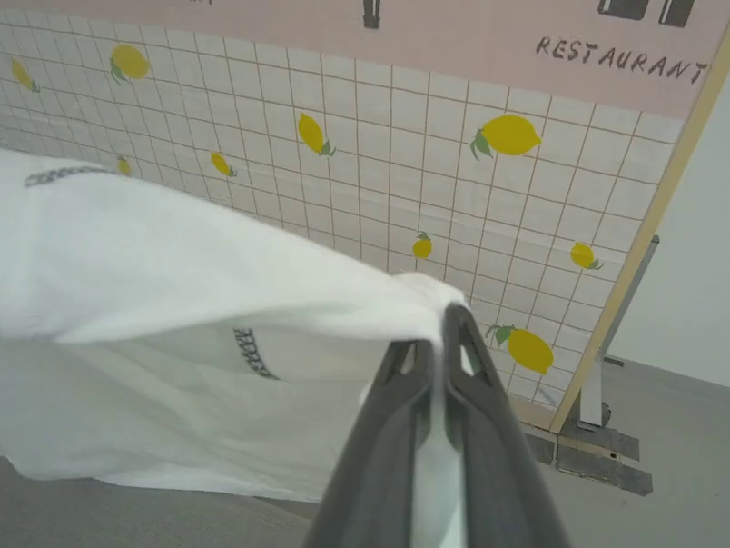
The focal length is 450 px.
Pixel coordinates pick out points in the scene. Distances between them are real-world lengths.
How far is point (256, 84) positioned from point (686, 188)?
0.665 m

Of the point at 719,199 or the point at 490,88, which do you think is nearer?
the point at 490,88

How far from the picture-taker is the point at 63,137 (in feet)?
3.015

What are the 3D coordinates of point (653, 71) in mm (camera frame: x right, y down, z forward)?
(300, -213, 431)

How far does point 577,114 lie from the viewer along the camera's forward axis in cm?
48.9

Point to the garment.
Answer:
[141,276]

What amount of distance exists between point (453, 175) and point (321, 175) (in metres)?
0.212

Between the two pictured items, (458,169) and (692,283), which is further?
(692,283)

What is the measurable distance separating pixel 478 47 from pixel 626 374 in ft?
2.492

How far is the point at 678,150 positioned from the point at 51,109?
40.69 inches

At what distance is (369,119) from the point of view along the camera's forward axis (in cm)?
61.1

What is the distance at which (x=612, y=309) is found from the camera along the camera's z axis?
2.005 ft

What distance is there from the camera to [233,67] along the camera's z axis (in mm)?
658

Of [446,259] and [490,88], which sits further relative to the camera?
[446,259]

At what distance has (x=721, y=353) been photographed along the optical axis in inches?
30.43

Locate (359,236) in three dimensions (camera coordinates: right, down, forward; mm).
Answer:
(-8, -62, 742)

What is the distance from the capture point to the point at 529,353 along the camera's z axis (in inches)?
28.69

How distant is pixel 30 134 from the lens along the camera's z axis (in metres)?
0.958
